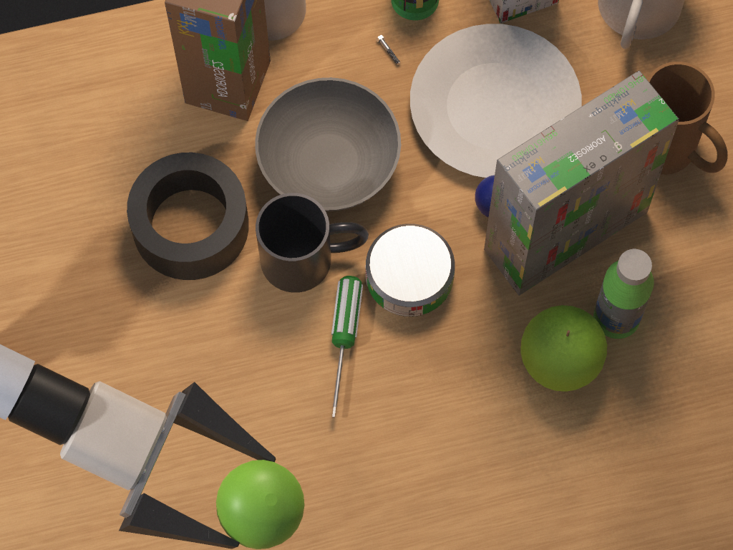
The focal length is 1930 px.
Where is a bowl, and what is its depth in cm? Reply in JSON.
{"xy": [328, 142], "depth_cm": 190.9}
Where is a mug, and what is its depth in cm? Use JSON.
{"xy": [300, 241], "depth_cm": 187.1}
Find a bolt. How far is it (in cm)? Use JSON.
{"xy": [388, 49], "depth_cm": 194.4}
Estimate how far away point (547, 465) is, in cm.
179.4
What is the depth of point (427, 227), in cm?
184.7
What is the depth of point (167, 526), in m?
1.410
